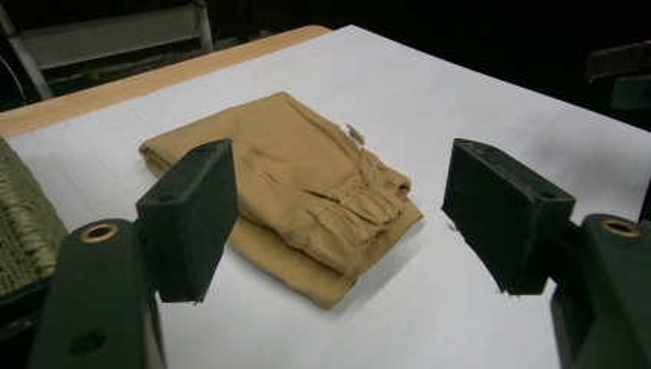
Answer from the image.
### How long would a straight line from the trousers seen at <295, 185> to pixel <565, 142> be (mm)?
About 336 mm

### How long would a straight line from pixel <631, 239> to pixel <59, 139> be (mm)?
About 429 mm

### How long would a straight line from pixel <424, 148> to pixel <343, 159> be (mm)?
About 110 mm

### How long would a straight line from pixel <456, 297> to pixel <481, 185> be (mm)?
About 172 mm

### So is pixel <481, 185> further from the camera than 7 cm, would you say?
Yes

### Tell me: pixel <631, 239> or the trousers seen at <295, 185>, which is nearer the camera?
Pixel <631, 239>

